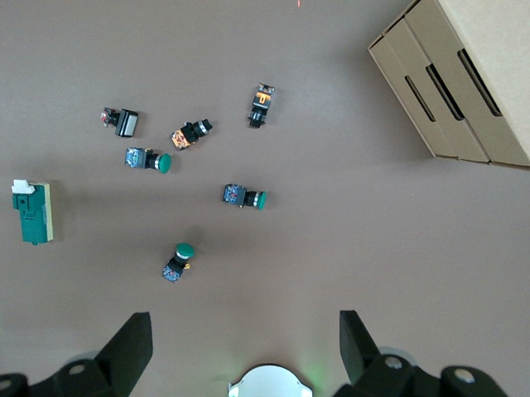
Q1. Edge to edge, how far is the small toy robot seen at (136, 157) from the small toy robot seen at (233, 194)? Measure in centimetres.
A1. 11.3

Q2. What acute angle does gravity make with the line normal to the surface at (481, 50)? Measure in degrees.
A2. 3

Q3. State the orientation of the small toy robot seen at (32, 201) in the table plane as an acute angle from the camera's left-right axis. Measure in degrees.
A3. 88

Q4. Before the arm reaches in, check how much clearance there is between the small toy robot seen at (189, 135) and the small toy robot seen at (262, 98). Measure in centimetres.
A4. 7.3

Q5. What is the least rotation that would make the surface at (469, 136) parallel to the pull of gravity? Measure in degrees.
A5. 0

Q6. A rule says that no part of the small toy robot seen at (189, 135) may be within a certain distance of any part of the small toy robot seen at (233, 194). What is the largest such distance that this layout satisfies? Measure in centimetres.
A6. 9.9

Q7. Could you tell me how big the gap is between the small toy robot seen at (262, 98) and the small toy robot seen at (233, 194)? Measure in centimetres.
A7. 11.1

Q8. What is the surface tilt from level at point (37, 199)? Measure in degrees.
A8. 77

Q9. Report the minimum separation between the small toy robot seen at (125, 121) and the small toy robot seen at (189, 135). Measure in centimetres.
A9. 7.2

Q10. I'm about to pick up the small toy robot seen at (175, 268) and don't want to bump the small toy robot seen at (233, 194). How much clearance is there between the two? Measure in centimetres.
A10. 12.1

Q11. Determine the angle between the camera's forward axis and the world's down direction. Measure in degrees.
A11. 12

